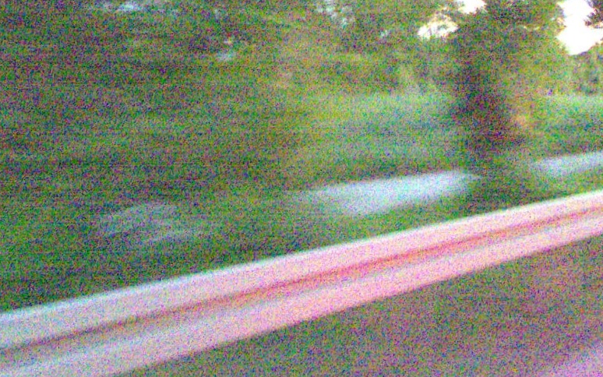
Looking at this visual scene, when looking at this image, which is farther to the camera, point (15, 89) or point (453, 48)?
point (453, 48)

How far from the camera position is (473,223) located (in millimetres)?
11471

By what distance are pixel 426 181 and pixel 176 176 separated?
539 inches

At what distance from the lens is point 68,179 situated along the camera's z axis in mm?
6014

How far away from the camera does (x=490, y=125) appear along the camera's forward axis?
472 inches

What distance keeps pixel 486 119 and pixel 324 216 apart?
3.04 metres

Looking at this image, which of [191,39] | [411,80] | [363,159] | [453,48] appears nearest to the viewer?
[191,39]

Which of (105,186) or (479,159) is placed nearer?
(105,186)

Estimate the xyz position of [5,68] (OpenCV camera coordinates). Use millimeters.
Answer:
(-2134, -814, 5304)

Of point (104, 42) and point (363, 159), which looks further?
point (363, 159)

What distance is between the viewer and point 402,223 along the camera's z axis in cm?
1337

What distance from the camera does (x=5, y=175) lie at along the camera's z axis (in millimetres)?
5514

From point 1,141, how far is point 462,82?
771 cm

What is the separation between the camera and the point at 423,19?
363 inches

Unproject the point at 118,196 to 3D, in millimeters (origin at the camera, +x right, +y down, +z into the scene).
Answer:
(-1570, 75, 6529)

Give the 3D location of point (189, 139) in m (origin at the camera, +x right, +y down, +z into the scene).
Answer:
(-0.94, -0.38, 6.45)

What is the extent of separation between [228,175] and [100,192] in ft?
3.63

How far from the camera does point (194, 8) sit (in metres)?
6.83

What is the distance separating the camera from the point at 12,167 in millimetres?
5273

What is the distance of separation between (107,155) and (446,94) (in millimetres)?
7117

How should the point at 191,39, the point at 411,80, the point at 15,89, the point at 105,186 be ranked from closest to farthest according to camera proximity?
the point at 15,89 < the point at 105,186 < the point at 191,39 < the point at 411,80

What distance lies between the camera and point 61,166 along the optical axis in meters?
5.76

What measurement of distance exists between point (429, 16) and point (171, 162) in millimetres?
4853
